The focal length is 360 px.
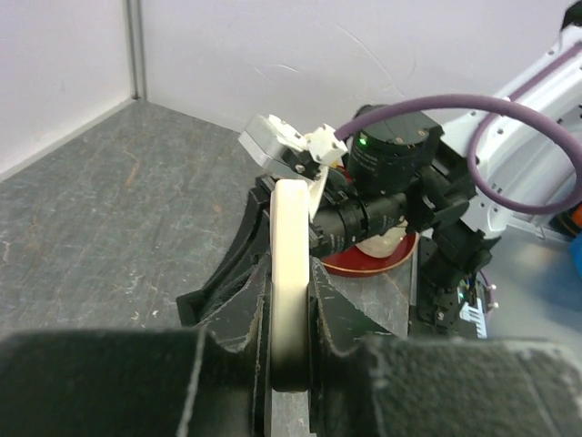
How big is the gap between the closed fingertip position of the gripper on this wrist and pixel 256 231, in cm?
13.9

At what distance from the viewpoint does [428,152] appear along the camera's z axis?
290 millimetres

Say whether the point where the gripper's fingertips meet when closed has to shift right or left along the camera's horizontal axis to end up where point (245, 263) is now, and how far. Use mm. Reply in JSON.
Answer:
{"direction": "left", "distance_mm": 39}

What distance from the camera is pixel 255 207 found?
278 millimetres

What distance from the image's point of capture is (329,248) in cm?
29.9

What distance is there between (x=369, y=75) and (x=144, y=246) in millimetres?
552

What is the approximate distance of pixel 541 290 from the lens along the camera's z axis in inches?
26.49

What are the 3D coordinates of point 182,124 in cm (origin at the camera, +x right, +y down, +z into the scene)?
(-26.5, -22.2, 82.6)

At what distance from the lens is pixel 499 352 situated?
1.30 inches

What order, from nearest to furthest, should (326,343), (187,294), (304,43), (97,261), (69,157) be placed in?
1. (326,343)
2. (187,294)
3. (97,261)
4. (69,157)
5. (304,43)

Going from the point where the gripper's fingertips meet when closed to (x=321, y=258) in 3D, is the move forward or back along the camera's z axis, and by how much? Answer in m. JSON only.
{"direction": "forward", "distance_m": 0.145}

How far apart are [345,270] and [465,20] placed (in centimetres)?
50.3

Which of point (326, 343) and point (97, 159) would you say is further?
point (97, 159)

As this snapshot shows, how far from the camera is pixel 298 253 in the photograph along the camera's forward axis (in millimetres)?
116

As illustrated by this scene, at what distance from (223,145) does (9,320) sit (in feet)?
1.655

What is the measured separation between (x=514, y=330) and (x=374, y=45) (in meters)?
0.583

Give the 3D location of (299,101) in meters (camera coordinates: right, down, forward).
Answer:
(0.007, -0.269, 0.812)

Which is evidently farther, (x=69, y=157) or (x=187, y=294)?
(x=69, y=157)

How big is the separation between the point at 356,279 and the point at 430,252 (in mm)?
173

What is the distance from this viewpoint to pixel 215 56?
801 mm

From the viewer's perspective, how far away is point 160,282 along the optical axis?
1.681 feet

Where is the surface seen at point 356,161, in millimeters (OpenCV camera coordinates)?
(48, -46, 284)

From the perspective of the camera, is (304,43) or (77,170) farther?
(304,43)

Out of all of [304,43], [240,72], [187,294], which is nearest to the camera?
[187,294]

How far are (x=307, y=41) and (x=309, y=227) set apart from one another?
599 mm

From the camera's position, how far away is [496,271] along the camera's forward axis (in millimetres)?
685

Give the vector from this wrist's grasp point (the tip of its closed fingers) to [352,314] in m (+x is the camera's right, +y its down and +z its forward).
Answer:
(0.015, 0.005, -0.062)
